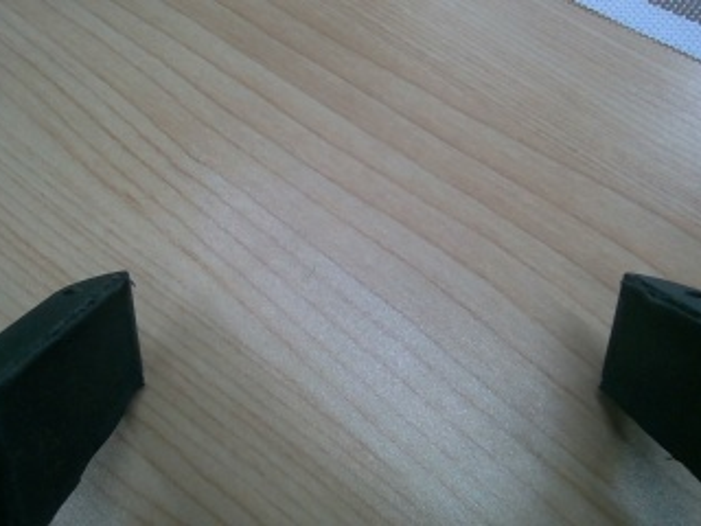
As the crow flies, the surface at (x=211, y=292) to the surface at (x=375, y=399) is 4cm.
Measured from the camera, the surface at (x=211, y=292) is 11cm away.
By my estimate, the surface at (x=590, y=73) is 14cm from the camera.
Relative to the camera, the surface at (x=515, y=467) sits at a depth of 9cm.
In this image, the depth of the surface at (x=439, y=402) is roughly 10cm.
The camera's distance to the surface at (x=500, y=126) comes out to 13cm.
